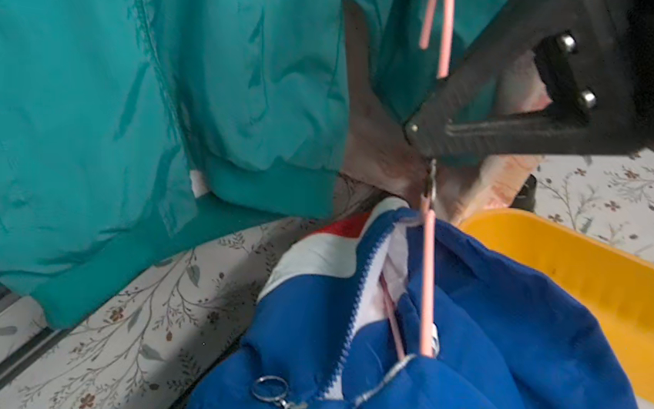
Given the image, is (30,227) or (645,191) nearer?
(30,227)

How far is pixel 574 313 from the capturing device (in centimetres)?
29.7

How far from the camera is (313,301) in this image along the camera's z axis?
340 millimetres

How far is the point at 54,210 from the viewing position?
315 mm

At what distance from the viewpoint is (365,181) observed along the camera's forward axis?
1.966ft

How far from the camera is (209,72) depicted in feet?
1.147

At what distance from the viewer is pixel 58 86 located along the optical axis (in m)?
0.288

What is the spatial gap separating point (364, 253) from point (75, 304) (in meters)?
0.209

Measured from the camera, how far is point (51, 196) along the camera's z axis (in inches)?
12.22

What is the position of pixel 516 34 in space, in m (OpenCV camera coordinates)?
(0.067, -0.059, 0.198)

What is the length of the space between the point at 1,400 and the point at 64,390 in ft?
0.206

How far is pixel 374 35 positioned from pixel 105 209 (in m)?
0.225

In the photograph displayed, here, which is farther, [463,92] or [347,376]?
[347,376]

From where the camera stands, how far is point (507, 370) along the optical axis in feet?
0.980

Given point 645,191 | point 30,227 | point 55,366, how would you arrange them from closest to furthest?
point 30,227
point 55,366
point 645,191

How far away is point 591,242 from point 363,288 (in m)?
0.274

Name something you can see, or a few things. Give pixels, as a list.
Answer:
- pink hanger (430,270)

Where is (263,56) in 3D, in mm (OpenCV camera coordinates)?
(-48, -102, 369)
